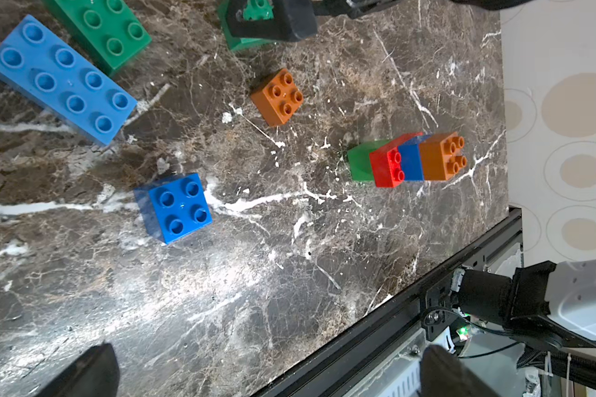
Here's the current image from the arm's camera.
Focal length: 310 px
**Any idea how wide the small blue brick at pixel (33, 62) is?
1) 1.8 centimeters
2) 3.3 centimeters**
2)

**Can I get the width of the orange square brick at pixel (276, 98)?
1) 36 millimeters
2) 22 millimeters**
1)

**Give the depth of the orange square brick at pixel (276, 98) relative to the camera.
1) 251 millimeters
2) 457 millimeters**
1)

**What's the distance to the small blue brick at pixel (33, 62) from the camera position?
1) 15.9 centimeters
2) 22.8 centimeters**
1)

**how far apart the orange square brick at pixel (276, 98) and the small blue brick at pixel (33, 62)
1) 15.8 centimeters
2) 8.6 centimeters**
1)

